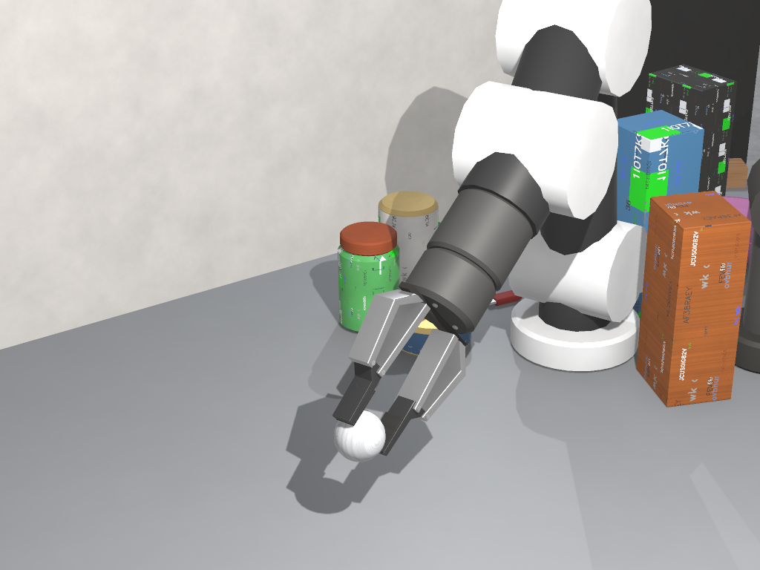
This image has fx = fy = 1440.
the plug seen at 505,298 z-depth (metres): 1.62
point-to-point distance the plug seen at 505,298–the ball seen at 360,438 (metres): 0.49
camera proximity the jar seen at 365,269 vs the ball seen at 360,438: ball
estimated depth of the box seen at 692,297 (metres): 1.37
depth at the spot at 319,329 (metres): 1.57
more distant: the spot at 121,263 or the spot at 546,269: spot at 121,263
